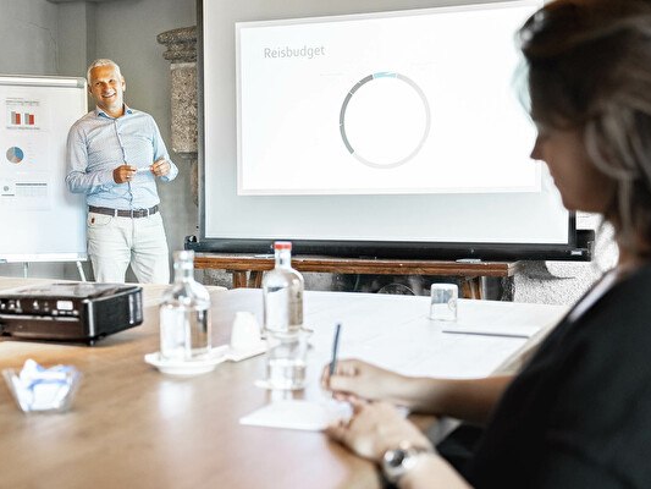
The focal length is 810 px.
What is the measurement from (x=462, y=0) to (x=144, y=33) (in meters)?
3.08

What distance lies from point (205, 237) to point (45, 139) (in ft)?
5.78

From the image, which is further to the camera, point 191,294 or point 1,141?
point 1,141

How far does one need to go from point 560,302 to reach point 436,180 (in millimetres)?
932

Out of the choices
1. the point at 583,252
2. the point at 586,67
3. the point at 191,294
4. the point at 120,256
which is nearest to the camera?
the point at 586,67

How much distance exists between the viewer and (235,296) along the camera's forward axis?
2.40m

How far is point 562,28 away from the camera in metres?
0.87

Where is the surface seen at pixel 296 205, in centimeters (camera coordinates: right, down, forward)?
(-15, -19, 410)

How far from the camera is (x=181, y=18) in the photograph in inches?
233

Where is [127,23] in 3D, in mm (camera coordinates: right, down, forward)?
(-1499, -1670, 6171)

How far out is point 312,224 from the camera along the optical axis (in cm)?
407

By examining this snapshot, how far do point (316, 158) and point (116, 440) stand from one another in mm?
3133

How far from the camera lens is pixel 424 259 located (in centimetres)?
385

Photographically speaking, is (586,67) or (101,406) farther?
(101,406)

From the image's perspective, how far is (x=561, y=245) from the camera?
3688 millimetres

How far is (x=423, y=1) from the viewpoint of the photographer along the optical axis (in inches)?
150

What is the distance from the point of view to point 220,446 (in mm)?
975

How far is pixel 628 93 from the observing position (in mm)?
768

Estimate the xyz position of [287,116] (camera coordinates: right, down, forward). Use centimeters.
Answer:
(-19, -64, 407)

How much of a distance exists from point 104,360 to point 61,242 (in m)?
4.05

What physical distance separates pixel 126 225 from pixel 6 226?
3.00 ft

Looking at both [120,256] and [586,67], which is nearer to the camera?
[586,67]

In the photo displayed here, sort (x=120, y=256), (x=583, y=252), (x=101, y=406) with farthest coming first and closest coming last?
(x=120, y=256) → (x=583, y=252) → (x=101, y=406)
